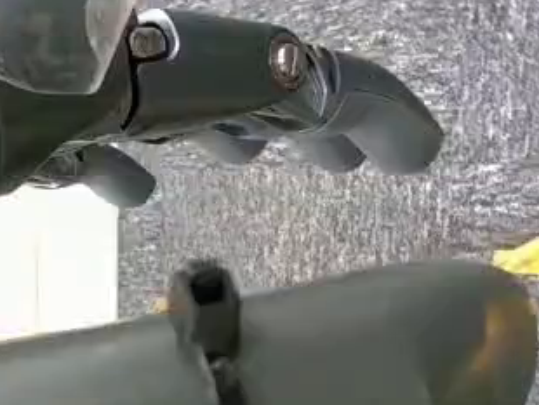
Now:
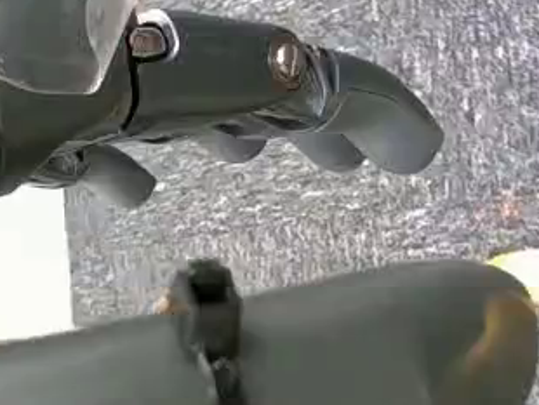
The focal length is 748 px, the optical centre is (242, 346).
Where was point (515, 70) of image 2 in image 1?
out of view
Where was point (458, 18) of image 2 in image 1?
out of view
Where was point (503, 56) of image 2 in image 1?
out of view
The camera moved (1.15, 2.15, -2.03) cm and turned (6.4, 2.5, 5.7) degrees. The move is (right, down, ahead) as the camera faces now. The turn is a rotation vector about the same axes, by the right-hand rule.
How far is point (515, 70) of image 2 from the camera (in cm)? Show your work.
Same point in image 1: out of view, so can't triangulate
Estimated depth: about 58.1 cm
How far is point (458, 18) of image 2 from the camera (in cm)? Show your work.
Same point in image 1: out of view, so can't triangulate
Estimated depth: about 61.3 cm
